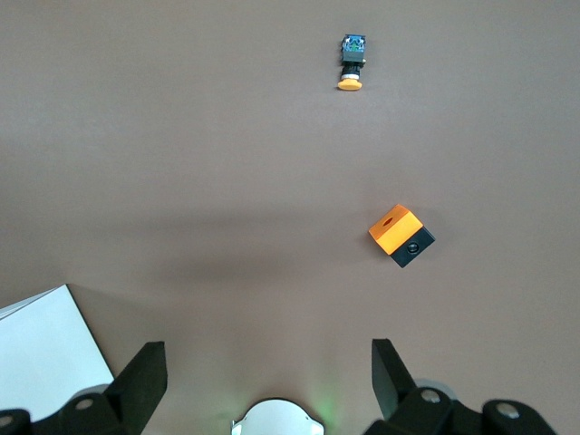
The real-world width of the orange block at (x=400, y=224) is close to 7.1 cm.
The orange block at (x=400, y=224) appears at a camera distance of 55.4 cm.
